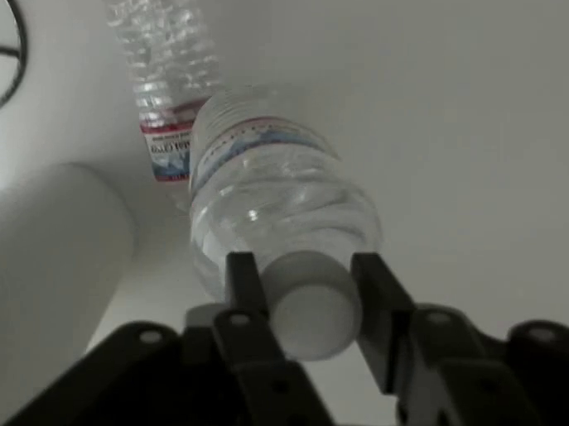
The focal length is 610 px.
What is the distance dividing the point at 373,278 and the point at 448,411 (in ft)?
0.185

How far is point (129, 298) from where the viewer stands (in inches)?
21.24

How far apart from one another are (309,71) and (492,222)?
0.188 m

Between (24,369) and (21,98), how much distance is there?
0.870 ft

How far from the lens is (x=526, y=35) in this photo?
45.4cm

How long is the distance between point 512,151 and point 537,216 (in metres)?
0.058

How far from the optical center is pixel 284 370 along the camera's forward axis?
10.3cm

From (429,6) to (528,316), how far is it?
0.884 ft

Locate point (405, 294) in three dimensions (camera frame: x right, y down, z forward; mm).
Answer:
(28, 19, 147)

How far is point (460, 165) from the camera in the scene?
491 millimetres

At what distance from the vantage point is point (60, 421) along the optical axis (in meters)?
0.091

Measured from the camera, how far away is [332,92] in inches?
18.50

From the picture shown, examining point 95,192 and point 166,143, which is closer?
point 166,143

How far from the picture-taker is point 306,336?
6.34 inches

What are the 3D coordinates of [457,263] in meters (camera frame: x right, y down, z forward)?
(0.139, 0.042, 0.523)

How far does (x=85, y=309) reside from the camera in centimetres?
37.1

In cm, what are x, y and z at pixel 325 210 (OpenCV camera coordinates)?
(1.2, -0.1, 19.3)

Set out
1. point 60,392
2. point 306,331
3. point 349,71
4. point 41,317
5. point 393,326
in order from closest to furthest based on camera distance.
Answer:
point 60,392
point 393,326
point 306,331
point 41,317
point 349,71

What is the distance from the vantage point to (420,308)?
13.8 centimetres

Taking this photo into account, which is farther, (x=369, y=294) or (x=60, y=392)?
(x=369, y=294)

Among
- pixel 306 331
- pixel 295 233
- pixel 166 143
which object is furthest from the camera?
pixel 166 143

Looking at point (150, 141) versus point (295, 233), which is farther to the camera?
point (150, 141)

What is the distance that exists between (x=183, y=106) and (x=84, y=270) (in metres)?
0.131
